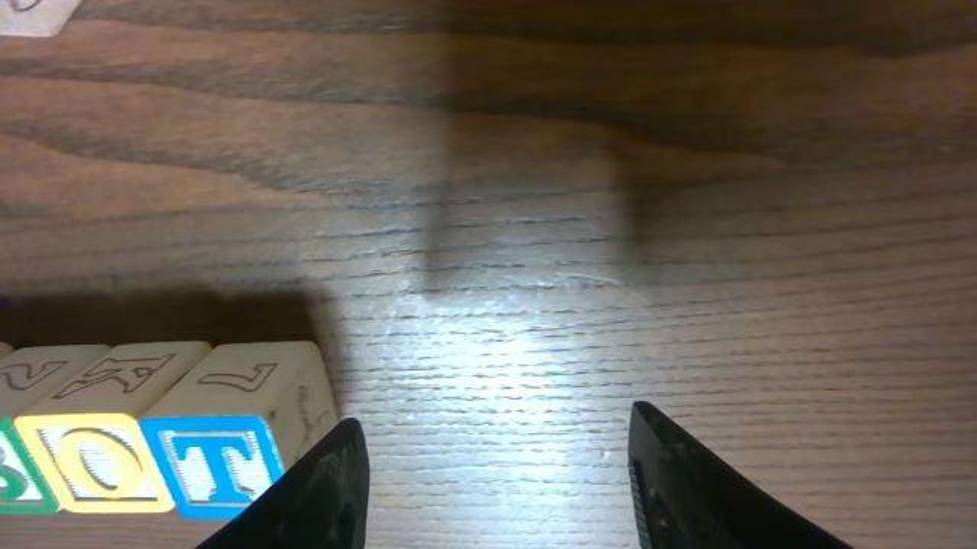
How far left/right must the TCP travel to sit in line with the green block at <28, 497> (metres)? -> 0.110 m left or so.
how far up or down should you move the gripper, in its own frame, to line up on the green block at <28, 497> (metres)? -> Target offset 0.028 m down.
In gripper-forward terms, how far away is the green block at <28, 497> from the tips (metres)? -> Around 0.013 m forward.
